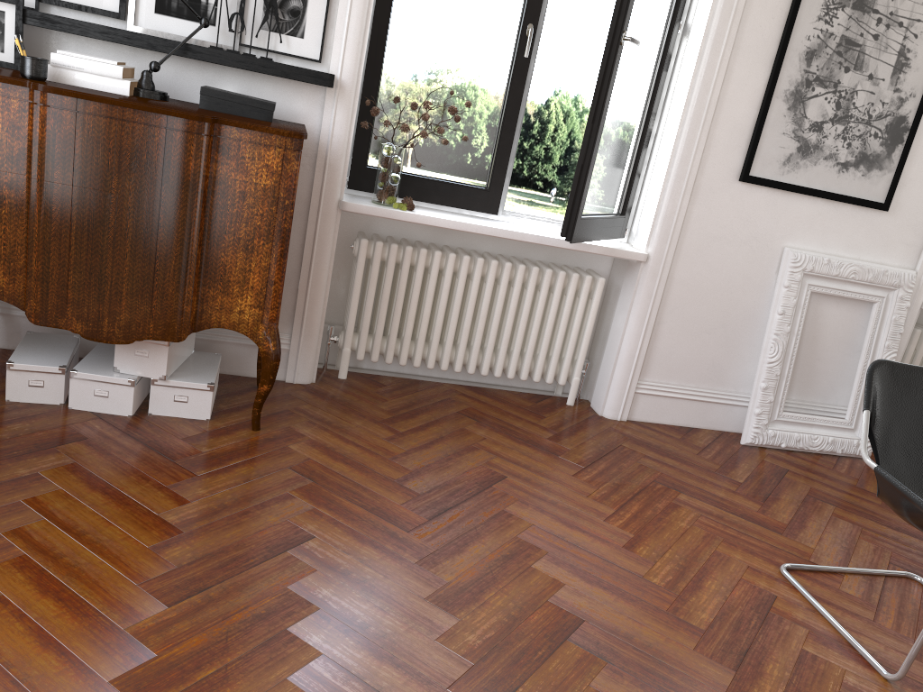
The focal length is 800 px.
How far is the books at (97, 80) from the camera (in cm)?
298.3
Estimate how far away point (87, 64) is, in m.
2.951
